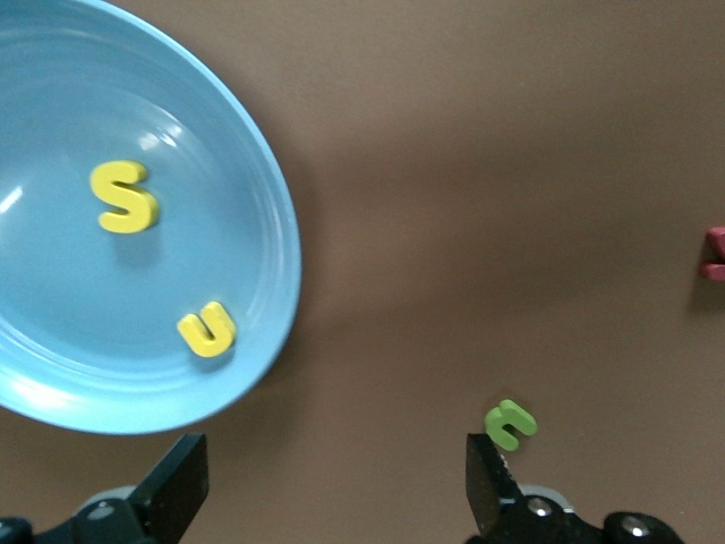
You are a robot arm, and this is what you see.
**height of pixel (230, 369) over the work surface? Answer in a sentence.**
Pixel (230, 369) is 1.6 cm above the work surface.

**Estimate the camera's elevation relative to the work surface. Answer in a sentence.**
The lens's height over the work surface is 20.3 cm.

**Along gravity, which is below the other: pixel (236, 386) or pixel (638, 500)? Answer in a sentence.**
The one that's lower is pixel (638, 500).

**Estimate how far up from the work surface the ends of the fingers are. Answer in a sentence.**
The tool tip's height over the work surface is 7.2 cm.

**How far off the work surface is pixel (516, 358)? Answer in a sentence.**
Measured up from the work surface, pixel (516, 358) is at 0.0 cm.

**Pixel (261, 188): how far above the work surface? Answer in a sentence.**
Pixel (261, 188) is 1.8 cm above the work surface.

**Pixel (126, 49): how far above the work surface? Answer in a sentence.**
Relative to the work surface, the height of pixel (126, 49) is 1.7 cm.

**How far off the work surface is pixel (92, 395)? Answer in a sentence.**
Relative to the work surface, the height of pixel (92, 395) is 1.6 cm.

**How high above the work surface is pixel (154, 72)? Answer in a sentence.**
Pixel (154, 72) is 1.6 cm above the work surface.

